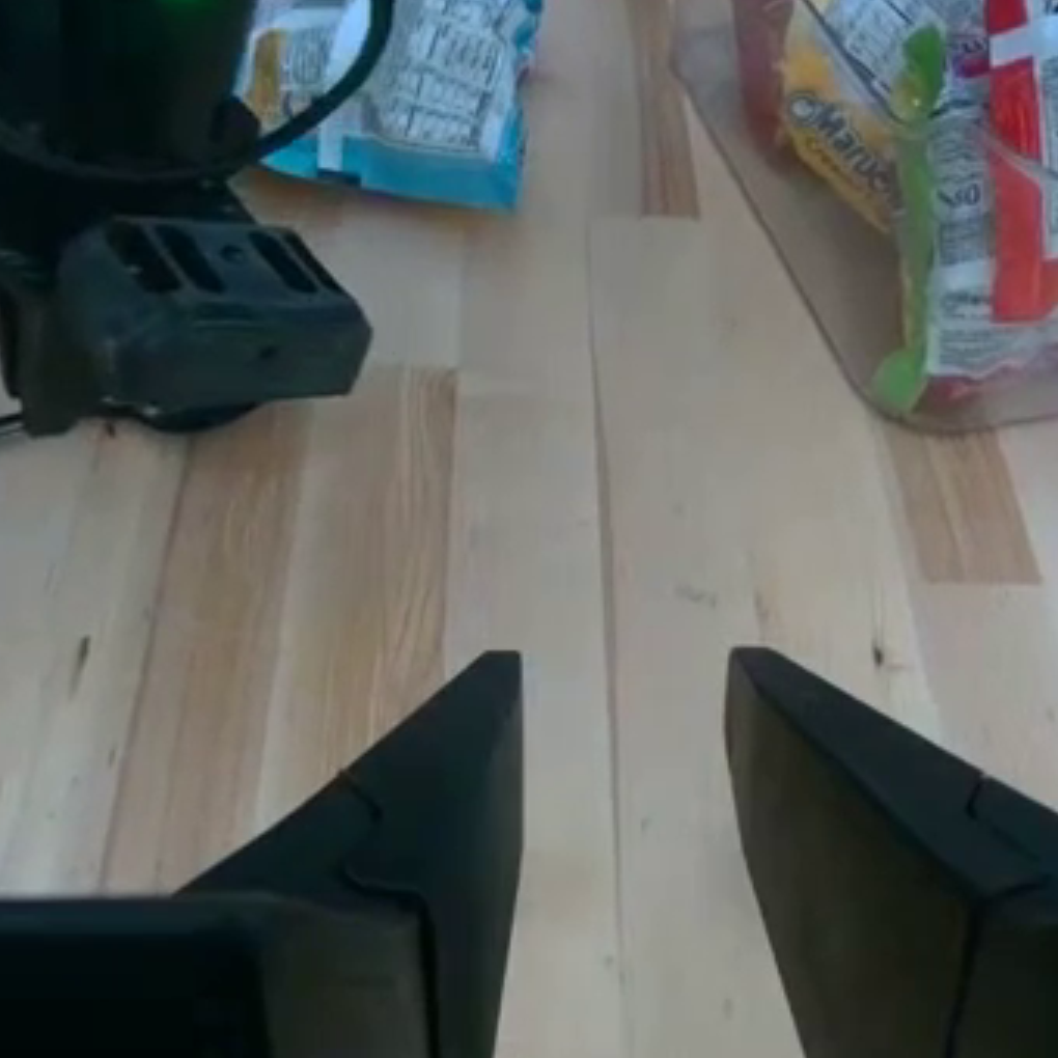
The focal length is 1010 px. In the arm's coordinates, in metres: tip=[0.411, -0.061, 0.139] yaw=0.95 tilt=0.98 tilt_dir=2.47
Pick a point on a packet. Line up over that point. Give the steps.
Packet: at (434, 79)
Where the gripper would land: (551, 992)
Offset right in the image: about -0.044 m
Offset up in the image: about 0.282 m
Image right, in the arm's axes = (cos(yaw), sin(yaw)) = (cos(0.95), sin(0.95)) = (0.582, 0.813)
Image up, in the arm's axes = (-sin(yaw), cos(yaw)) = (-0.813, 0.582)
Move = offset right * image right + offset up * image up = -0.044 * (0.582, 0.813) + 0.282 * (-0.813, 0.582) = (-0.255, 0.128) m
Target = tip + move = (0.411, -0.061) + (-0.255, 0.128) = (0.156, 0.067) m
Length of the move = sqrt((-0.255)^2 + 0.128^2) = 0.285 m
Lined up before the move (within 0.02 m)? 0.285 >= 0.02, so no
